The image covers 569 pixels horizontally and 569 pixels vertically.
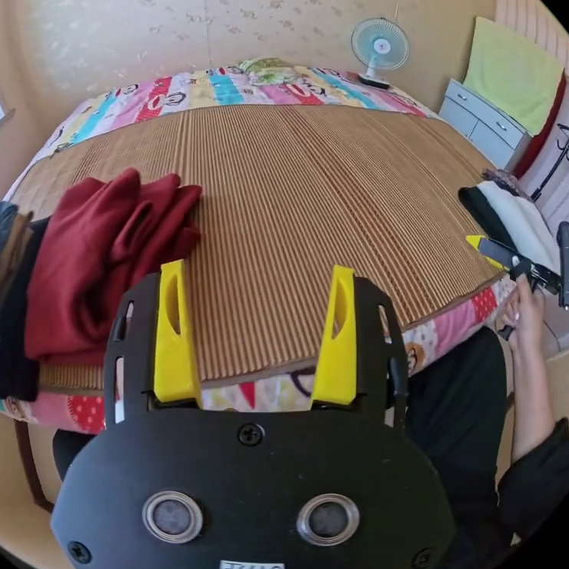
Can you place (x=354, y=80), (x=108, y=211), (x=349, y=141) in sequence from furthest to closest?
(x=354, y=80)
(x=349, y=141)
(x=108, y=211)

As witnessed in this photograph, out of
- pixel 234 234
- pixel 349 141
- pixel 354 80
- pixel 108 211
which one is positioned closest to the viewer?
pixel 108 211

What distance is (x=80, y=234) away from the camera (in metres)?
0.206

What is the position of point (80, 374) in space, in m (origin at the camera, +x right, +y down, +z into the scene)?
(-0.295, 0.145, 0.216)

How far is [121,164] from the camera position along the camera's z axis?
0.424 metres

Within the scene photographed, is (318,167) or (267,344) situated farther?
(318,167)

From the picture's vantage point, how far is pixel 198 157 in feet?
1.474

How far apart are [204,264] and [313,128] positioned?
57.4cm

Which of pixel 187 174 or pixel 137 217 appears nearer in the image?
pixel 137 217

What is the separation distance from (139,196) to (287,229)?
25.6cm

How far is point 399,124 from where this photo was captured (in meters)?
0.702

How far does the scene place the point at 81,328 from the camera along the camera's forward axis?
0.187m

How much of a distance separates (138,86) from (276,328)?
5.403ft

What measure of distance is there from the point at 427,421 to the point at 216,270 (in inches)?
19.51

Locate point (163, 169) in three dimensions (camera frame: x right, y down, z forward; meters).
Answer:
(-0.287, -0.273, 0.420)

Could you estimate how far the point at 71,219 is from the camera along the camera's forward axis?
221 mm

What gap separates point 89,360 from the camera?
218 mm

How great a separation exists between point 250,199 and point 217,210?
6.7cm

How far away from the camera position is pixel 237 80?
0.819 m

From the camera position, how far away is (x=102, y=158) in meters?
0.437

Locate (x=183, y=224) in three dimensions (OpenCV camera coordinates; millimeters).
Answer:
(-156, -91, 305)

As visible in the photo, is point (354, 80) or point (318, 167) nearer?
point (318, 167)

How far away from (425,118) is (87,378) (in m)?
1.591
